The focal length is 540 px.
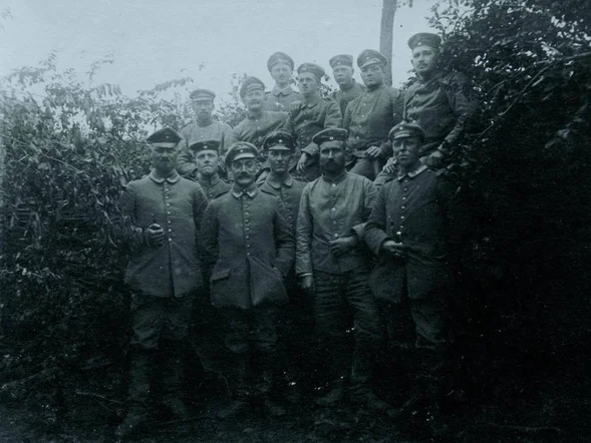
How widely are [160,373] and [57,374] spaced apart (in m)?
1.14

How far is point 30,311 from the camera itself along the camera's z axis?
15.7 ft

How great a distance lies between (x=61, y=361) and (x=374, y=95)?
3.76 meters

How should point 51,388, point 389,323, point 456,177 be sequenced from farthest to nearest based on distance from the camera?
point 51,388 → point 389,323 → point 456,177

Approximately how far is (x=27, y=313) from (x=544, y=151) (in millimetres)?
4352

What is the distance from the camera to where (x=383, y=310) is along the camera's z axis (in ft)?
13.2

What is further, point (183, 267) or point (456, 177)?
point (183, 267)

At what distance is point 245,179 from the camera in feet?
14.4

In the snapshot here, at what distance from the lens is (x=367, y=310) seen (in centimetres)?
414

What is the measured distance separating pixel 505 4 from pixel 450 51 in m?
0.52

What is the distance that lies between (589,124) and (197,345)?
349cm

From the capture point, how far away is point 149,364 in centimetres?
413

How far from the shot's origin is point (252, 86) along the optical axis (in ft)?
19.3

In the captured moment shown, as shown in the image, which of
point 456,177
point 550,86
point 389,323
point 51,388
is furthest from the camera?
point 51,388

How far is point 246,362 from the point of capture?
4.24m

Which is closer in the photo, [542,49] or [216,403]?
[542,49]

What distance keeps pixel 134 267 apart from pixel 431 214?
7.49 feet

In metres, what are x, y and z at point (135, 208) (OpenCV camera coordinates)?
(-1.26, -0.10, 4.27)

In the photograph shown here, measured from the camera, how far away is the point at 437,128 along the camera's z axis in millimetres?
4356

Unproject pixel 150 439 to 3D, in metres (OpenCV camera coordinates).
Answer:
(-1.05, 1.58, 3.89)

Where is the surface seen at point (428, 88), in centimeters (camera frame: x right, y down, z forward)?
(109, -108, 438)

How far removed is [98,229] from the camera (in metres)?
4.13

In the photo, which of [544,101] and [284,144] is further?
[284,144]
